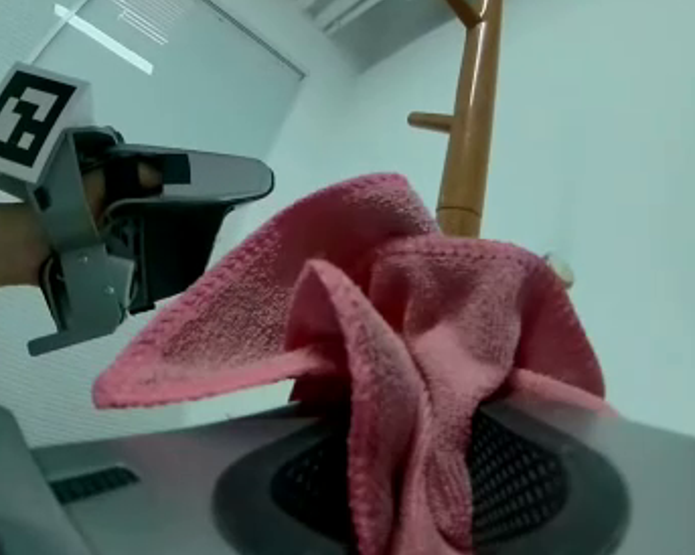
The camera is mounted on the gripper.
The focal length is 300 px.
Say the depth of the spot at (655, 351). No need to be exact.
~33 cm

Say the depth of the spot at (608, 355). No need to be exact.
~40 cm

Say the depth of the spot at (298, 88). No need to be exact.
~138 cm

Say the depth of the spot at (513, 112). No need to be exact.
~69 cm

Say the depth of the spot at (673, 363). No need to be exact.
~31 cm

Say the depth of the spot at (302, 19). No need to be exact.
~131 cm

